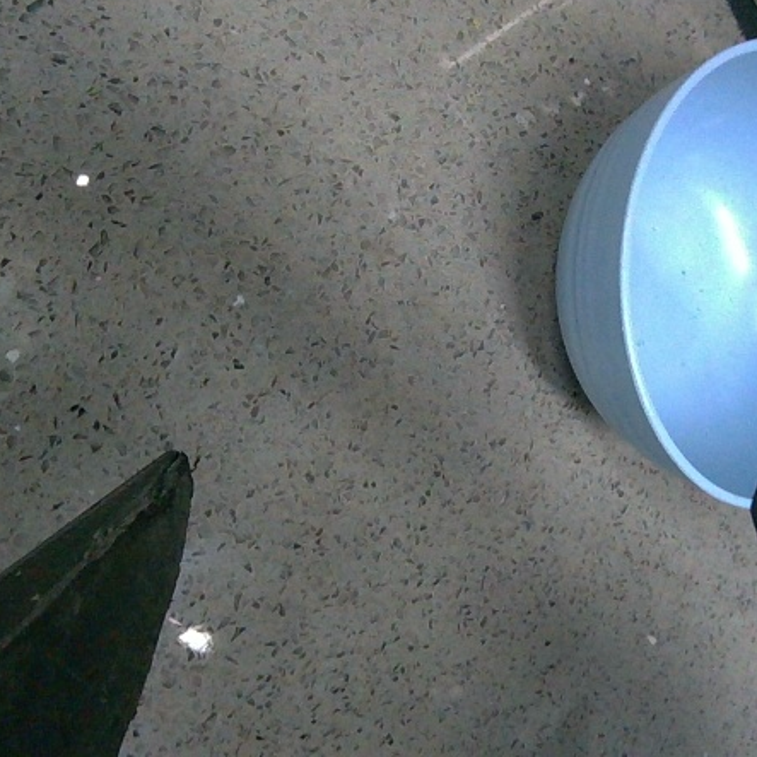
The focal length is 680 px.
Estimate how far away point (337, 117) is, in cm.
18.1
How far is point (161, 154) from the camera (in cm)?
15.9
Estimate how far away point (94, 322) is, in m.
0.153
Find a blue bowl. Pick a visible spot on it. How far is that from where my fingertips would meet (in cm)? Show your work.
Where the fingertips would meet: at (473, 481), depth: about 10.2 cm
Blue bowl: at (733, 262), depth: about 25.3 cm
Ahead = object depth - fingertip depth = 25.3 - 10.2 = 15.1 cm
Right of the fingertips: about 11.2 cm
Down from the fingertips: about -5.4 cm
Straight-line distance = sqrt(ahead^2 + right^2 + down^2) = sqrt(15.1^2 + 11.2^2 + (-5.4)^2) = 19.6 cm
